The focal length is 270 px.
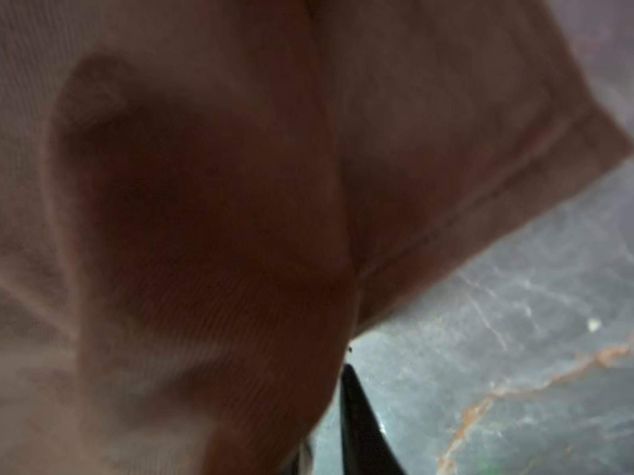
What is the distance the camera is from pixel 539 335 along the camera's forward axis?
90mm

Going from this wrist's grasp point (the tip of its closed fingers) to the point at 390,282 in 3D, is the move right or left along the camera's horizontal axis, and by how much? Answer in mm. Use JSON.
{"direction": "right", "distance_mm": 25}

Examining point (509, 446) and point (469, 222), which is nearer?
point (469, 222)

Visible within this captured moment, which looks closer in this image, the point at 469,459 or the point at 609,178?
the point at 609,178

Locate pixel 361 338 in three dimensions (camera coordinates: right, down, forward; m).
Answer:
(0.017, 0.036, 0.105)

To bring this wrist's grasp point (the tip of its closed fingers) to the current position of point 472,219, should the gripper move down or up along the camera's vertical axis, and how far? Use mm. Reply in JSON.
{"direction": "up", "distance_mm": 53}

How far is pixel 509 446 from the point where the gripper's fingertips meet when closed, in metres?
0.091

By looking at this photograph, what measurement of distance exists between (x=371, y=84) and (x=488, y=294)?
0.231 feet

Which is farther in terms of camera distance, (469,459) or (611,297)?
(469,459)

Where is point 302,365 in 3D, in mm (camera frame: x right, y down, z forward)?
(-4, 30, 68)

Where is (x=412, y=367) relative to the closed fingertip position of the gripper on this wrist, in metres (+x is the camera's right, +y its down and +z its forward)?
(0.039, -0.001, 0.011)

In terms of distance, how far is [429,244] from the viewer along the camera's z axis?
0.270ft

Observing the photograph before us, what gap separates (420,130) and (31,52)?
4.10 inches

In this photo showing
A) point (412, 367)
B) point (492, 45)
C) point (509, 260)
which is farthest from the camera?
point (412, 367)

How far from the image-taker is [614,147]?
64 millimetres

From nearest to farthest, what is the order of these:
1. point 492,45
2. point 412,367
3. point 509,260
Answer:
1. point 492,45
2. point 509,260
3. point 412,367

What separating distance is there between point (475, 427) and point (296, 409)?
0.304 ft

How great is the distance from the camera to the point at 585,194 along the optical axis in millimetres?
69

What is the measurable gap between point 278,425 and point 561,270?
0.089m

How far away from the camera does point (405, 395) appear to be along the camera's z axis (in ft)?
0.373

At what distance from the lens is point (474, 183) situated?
0.240 ft

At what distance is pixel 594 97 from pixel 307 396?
3.73 inches

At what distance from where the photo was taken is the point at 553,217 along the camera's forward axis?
0.073 m

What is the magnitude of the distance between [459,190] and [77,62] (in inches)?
4.14

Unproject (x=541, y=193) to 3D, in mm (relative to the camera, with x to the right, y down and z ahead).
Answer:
(60, -11, 71)

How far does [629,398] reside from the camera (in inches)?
3.69

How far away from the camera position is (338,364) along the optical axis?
7.6 cm
